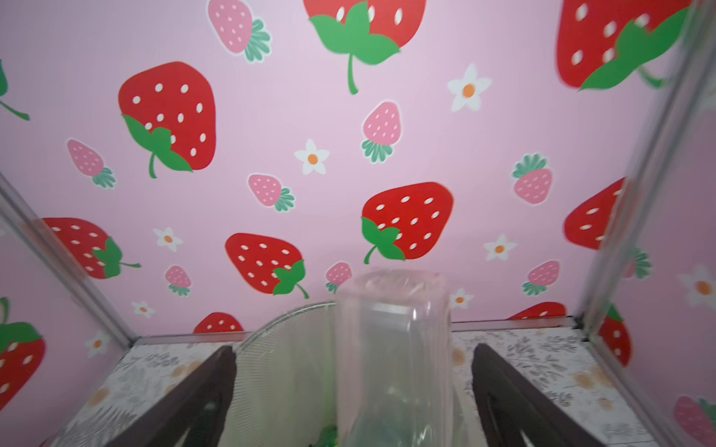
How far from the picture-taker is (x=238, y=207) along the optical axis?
1.718 ft

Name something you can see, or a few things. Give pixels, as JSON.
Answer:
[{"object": "clear bottle", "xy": [392, 349]}]

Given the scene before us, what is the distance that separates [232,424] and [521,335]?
579 mm

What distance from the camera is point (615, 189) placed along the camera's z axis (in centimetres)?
44.6

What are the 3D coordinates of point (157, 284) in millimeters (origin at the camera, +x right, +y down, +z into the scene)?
(-504, 157, 645)

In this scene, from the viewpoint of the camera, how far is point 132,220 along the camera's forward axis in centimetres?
55.6

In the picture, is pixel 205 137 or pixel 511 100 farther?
pixel 205 137

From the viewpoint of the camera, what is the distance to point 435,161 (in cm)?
44.6

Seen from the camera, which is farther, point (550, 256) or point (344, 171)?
point (550, 256)

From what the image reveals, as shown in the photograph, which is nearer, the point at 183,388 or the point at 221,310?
the point at 183,388

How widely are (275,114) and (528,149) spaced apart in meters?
0.437

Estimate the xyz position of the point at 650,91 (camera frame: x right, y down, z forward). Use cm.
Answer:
(44.5, -17.9, 37.5)

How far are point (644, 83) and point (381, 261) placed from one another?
49.8cm

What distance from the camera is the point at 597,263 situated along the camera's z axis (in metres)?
0.511

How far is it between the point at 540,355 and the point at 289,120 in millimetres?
658

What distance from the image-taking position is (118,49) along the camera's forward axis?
0.402m

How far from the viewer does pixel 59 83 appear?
0.430 m

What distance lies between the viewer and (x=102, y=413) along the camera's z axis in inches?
21.99
